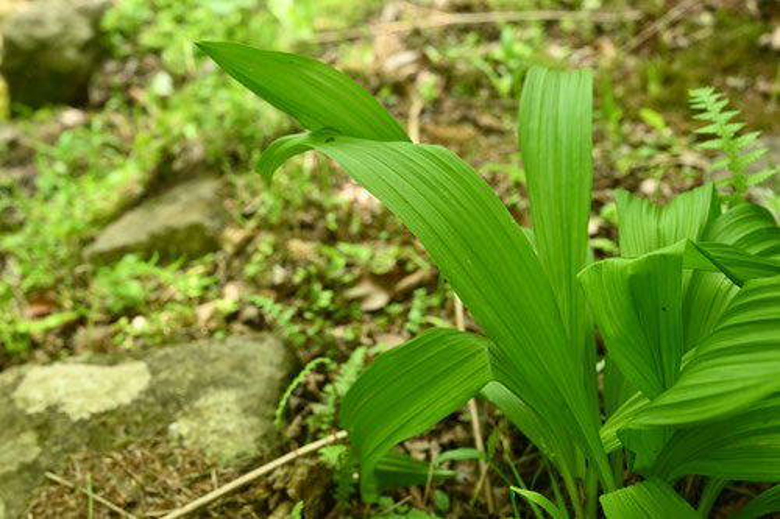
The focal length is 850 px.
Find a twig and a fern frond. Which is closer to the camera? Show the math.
Twig: at (471, 19), depth ≈ 135.1 cm
Fern frond: at (727, 139), depth ≈ 66.0 cm
Comparison: 66.0 < 135.1
Closer: fern frond
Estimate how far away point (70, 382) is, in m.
0.777
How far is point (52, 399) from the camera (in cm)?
76.2
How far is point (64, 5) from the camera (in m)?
1.553
